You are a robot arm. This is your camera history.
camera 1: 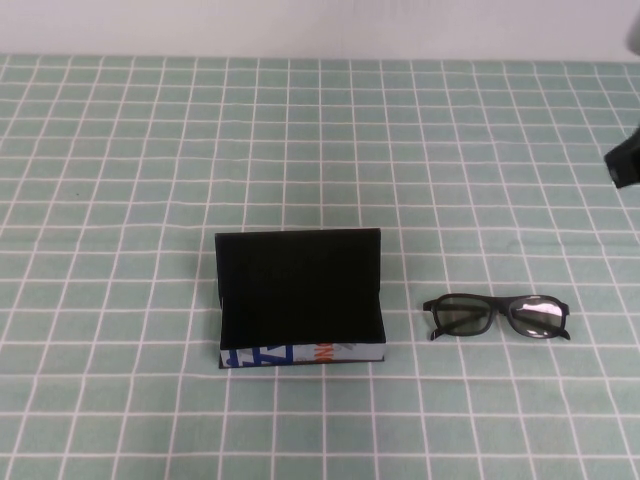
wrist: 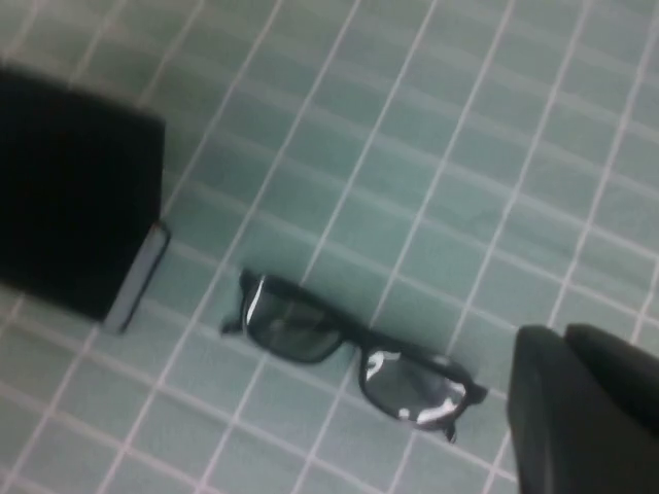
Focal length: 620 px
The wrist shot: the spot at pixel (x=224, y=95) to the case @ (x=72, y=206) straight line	0.124 m
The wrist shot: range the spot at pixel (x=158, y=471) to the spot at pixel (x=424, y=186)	0.230 m
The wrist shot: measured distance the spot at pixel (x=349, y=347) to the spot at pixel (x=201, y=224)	0.118 m
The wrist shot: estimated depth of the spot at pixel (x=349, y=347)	0.366 m
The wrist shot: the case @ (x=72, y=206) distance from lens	0.348 m
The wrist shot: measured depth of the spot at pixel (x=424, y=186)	0.393 m
